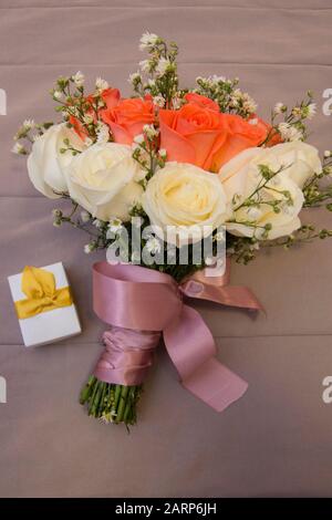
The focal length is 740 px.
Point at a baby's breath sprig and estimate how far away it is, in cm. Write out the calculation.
Position in the image: (157, 71)
Edges: (155, 34), (159, 106)
Apparent size = √((159 − 155)² + (106 − 34)²) = 72 px
Actual size ≈ 6.0 cm
Depth = focal length × actual size ÷ apparent size = 740 × 6.0 ÷ 72 = 61.7 cm
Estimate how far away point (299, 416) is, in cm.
67.3
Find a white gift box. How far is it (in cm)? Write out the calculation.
Position in the image: (48, 319)
Edges: (41, 268), (53, 342)
Apparent size = √((53 − 41)² + (342 − 268)²) = 75 px
Actual size ≈ 6.7 cm
Depth = focal length × actual size ÷ apparent size = 740 × 6.7 ÷ 75 = 66.1 cm
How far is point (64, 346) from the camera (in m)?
0.683
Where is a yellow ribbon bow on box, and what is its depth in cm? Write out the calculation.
Position in the image: (41, 293)
Edges: (16, 302), (69, 290)
Apparent size = √((69 − 16)² + (302 − 290)²) = 54 px
Actual size ≈ 4.9 cm
Depth = focal length × actual size ÷ apparent size = 740 × 4.9 ÷ 54 = 67.1 cm
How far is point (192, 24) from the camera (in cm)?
81.9
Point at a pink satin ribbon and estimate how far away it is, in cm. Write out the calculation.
Position in the image: (170, 318)
Edges: (93, 284), (246, 384)
Apparent size = √((246 − 93)² + (384 − 284)²) = 183 px
Actual size ≈ 15.9 cm
Depth = focal length × actual size ÷ apparent size = 740 × 15.9 ÷ 183 = 64.3 cm
